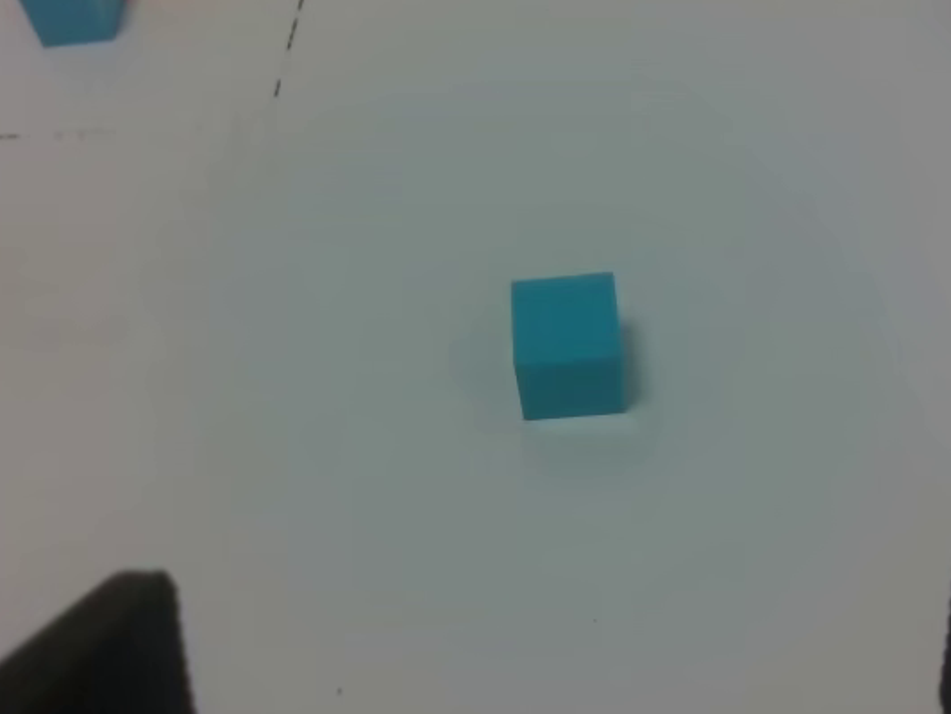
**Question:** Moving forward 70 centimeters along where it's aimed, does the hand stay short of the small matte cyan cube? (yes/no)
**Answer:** No

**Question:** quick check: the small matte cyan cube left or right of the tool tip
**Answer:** Right

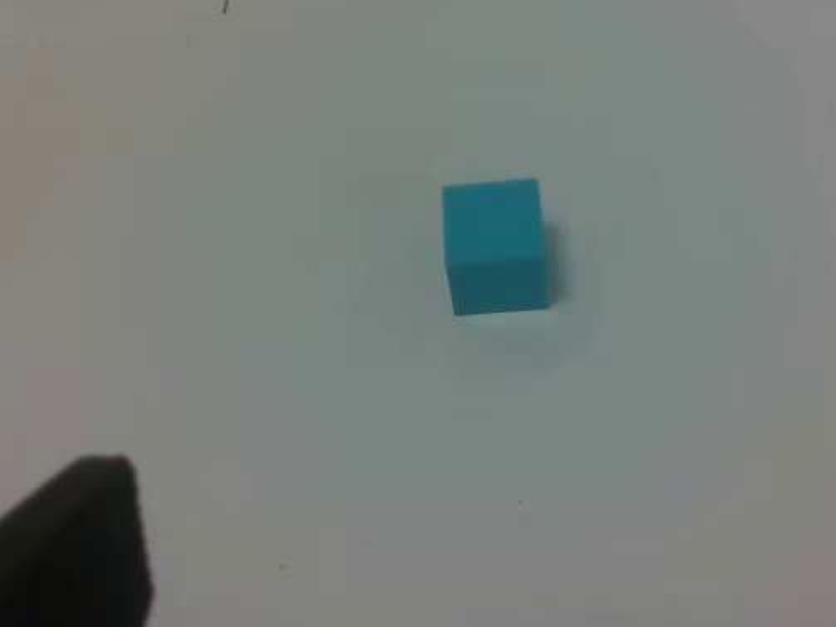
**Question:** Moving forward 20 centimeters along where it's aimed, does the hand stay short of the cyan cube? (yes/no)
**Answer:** Yes

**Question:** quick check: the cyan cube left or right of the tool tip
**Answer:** Right

